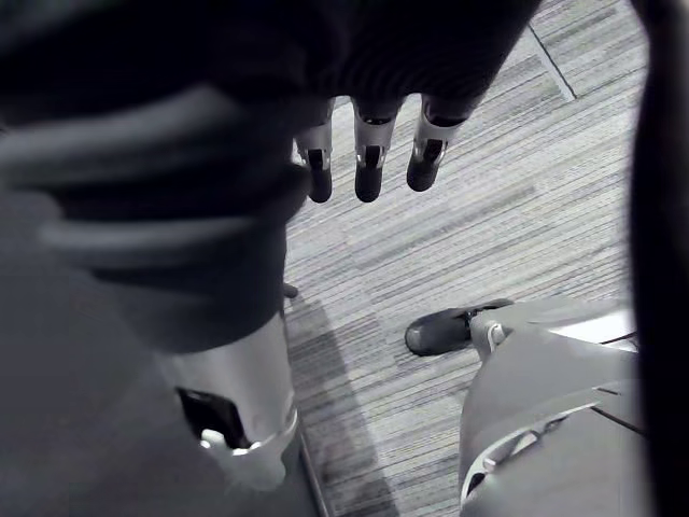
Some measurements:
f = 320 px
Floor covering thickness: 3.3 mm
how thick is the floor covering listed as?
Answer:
3.3 mm
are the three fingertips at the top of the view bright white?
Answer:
No, they're dark.
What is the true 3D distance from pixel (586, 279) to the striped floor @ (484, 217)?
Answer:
About 18.6 centimeters.
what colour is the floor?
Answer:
The floor is grey with darker streaks.
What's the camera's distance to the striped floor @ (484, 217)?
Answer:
About 58.5 centimeters.
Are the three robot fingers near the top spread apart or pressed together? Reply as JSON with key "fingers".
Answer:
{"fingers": "spread apart"}
